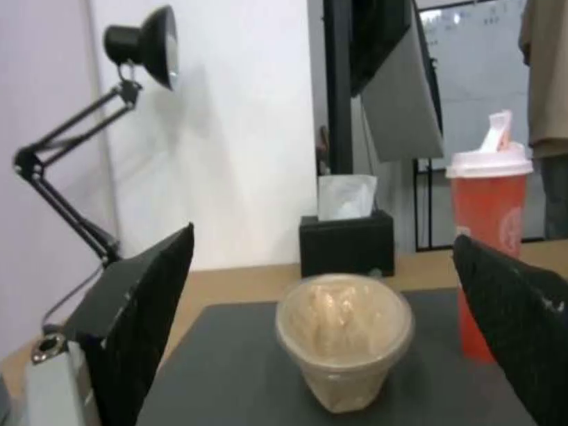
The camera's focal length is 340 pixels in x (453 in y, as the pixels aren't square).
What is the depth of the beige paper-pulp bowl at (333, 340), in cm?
43.2
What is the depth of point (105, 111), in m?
0.85
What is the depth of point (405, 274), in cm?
71.5
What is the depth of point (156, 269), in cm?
9.9
